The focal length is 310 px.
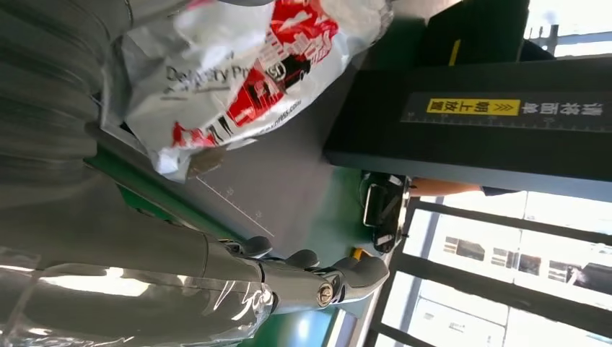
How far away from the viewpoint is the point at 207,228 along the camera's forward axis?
32.1 cm

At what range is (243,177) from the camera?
32.3 centimetres

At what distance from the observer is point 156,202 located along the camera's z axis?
0.927 feet

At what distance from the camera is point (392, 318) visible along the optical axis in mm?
2559

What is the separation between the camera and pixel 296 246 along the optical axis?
42.1 centimetres

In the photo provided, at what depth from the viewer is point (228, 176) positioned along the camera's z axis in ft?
1.004
